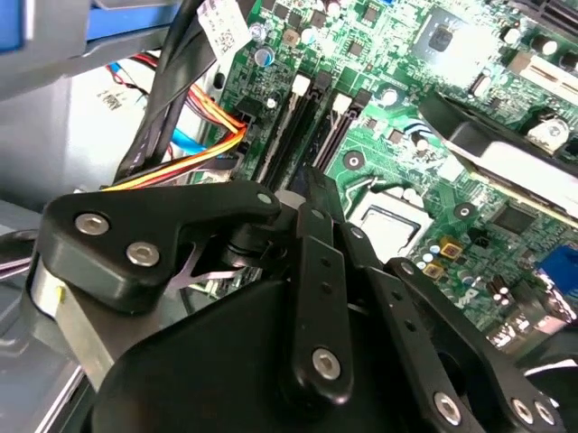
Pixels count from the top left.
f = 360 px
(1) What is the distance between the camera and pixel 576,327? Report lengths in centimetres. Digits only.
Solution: 18.3
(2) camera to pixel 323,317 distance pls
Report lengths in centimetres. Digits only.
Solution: 7.3
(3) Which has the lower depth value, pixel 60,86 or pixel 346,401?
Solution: pixel 346,401
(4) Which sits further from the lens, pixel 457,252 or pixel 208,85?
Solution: pixel 457,252
